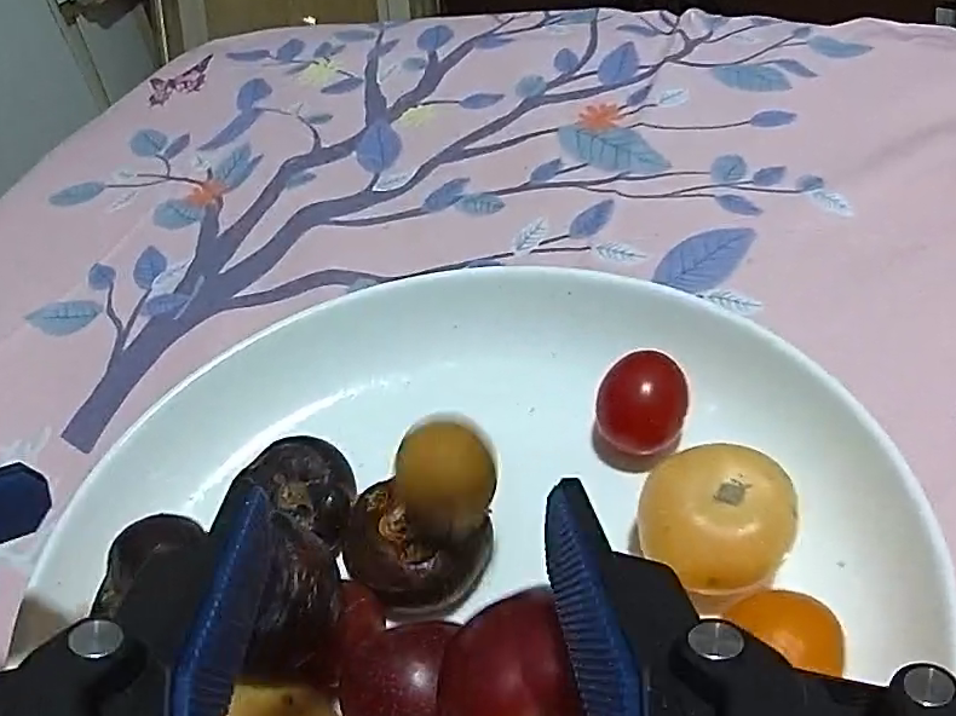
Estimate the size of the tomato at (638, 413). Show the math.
Real size ≈ 3.2 cm
Edge pixels: (625, 454), (659, 352)
Size in pixels = √((659 − 625)² + (454 − 352)²) = 108 px
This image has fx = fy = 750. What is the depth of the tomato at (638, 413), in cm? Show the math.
Distance from the camera = focal length × real size / size in pixels = 750 × 3.2 / 108 = 22.2 cm
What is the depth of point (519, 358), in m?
0.254
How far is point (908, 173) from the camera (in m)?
0.304
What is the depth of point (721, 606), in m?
0.167
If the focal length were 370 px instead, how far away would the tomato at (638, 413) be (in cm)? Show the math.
Distance from the camera = focal length × real size / size in pixels = 370 × 3.2 / 108 = 11.0 cm
